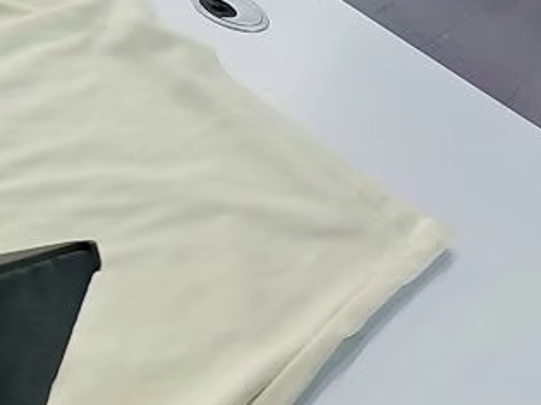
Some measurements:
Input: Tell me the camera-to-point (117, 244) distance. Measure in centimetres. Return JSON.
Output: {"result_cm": 22.9}
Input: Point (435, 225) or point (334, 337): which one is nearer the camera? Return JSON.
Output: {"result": "point (334, 337)"}
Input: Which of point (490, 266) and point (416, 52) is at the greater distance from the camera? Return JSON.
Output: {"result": "point (416, 52)"}
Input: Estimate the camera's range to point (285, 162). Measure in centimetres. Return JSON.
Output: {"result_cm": 30.0}
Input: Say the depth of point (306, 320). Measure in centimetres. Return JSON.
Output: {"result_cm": 22.4}
